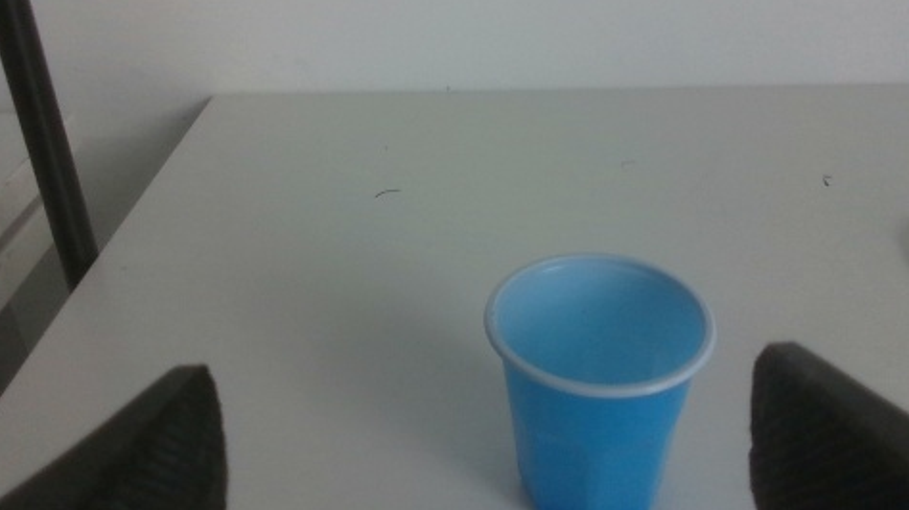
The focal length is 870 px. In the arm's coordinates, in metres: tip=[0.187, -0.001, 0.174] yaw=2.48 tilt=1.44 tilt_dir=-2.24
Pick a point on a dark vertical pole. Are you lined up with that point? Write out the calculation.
Dark vertical pole: pixel (22, 62)
Where the gripper would land, going straight down: below the image
Error right in the image ≈ -0.215 m
Error up in the image ≈ 0.315 m
Image right, in the arm's axes = (cos(yaw), sin(yaw)) = (cos(2.48), sin(2.48)) = (-0.789, 0.614)
Image up, in the arm's axes = (-sin(yaw), cos(yaw)) = (-0.614, -0.789)
Move = error right × image right + error up × image up = -0.215 × (-0.789, 0.614) + 0.315 × (-0.614, -0.789) = (-0.024, -0.381) m
Goal = tip + move = (0.187, -0.001) + (-0.024, -0.381) = (0.163, -0.382) m
Distance to move = √((-0.024)² + (-0.381)²) = 0.382 m
Lined up (within 0.02 m)? 0.382 ≥ 0.02, so no
